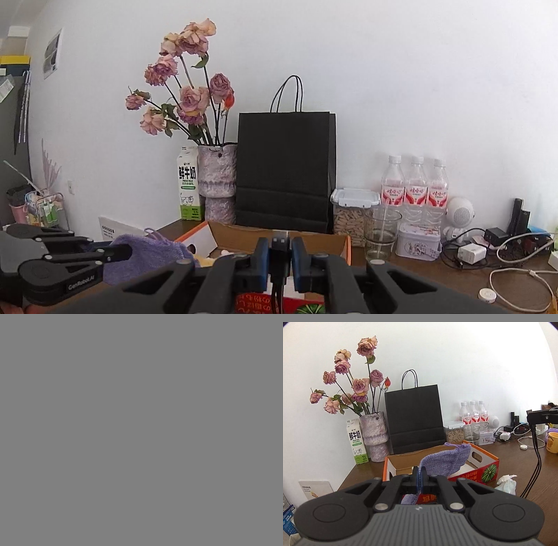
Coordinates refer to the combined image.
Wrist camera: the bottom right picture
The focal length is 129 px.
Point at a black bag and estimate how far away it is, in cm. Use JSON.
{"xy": [415, 418], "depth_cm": 58.6}
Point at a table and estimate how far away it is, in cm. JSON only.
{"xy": [527, 465], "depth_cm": 34.3}
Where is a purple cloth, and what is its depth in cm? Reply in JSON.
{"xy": [444, 462], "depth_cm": 15.9}
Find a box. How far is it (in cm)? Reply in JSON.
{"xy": [487, 470], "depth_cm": 31.0}
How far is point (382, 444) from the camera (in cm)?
60.6
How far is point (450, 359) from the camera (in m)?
0.632
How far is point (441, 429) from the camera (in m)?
0.598
